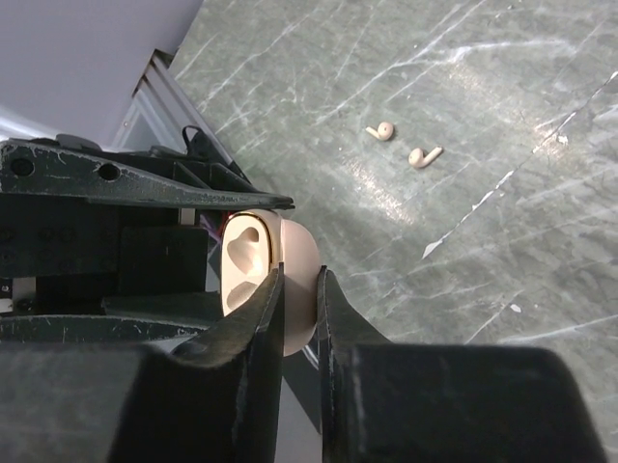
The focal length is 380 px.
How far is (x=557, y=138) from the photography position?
30.4 cm

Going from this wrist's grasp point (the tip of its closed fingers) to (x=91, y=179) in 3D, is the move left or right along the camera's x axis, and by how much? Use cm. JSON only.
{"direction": "left", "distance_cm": 9.3}

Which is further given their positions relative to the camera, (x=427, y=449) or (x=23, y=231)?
(x=23, y=231)

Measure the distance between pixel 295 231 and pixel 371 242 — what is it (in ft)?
0.871

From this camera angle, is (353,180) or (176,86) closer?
(353,180)

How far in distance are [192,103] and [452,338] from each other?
485 mm

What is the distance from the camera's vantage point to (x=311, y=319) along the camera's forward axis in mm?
141

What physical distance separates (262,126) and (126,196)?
34.5 cm

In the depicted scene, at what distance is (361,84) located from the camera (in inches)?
16.09

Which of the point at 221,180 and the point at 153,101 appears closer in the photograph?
the point at 221,180

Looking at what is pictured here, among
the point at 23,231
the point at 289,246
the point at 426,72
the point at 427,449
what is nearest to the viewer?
the point at 427,449

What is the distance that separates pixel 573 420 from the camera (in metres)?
0.030

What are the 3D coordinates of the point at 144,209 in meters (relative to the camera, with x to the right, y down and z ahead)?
(-0.096, -0.011, 0.211)

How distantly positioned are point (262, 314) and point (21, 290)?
0.149 meters

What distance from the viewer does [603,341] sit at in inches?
11.11

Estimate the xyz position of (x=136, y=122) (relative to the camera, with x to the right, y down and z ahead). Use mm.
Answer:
(-313, -186, 658)

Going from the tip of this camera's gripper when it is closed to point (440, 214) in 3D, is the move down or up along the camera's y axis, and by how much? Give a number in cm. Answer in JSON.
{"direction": "up", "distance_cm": 3.2}

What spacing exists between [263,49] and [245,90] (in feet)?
0.185

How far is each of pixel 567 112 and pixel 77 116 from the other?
0.699 m

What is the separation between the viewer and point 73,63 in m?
0.567

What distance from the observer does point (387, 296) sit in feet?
1.258

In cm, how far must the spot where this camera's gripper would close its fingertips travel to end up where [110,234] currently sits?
11.0

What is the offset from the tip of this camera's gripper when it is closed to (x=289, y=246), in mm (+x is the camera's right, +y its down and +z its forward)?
(-4, -12, -14)

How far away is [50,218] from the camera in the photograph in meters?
0.176

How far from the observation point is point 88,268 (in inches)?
7.38

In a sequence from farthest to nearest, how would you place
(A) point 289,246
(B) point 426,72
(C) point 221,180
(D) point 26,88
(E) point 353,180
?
(D) point 26,88
(E) point 353,180
(B) point 426,72
(C) point 221,180
(A) point 289,246

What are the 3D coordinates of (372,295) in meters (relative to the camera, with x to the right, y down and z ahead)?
(0.058, 0.068, 0.393)
